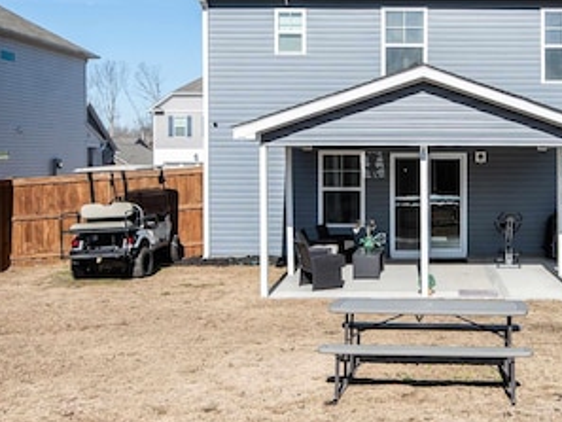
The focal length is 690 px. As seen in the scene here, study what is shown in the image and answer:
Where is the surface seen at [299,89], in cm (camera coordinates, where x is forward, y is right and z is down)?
(1486, 43, -259)

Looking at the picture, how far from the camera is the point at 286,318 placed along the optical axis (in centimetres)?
989

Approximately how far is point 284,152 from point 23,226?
20.2ft

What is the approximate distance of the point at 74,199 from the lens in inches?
661

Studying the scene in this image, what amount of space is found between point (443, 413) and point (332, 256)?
5982 mm

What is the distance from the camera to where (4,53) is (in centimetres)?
2323

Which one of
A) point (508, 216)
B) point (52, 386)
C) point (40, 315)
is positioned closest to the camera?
point (52, 386)

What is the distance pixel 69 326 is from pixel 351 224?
6427 mm

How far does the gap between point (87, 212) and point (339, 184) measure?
4910mm

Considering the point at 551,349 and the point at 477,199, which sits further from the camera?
the point at 477,199

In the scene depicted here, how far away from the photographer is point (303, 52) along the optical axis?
1487 centimetres

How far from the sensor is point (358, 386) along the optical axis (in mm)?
6626

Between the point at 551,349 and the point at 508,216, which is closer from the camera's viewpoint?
the point at 551,349

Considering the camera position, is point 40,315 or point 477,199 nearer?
point 40,315

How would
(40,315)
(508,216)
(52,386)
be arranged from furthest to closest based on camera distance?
(508,216) → (40,315) → (52,386)

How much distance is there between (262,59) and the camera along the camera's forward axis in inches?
592

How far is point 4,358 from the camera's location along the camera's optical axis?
840 cm

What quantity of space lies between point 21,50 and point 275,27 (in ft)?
40.7

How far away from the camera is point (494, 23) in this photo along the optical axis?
14.2 metres

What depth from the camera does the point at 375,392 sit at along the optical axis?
254 inches

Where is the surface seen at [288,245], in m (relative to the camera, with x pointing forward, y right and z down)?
(14.07, 0.19, 0.68)

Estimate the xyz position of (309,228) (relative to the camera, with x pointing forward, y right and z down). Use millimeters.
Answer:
(14811, 634, 357)

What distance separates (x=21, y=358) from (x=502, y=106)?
7493 millimetres
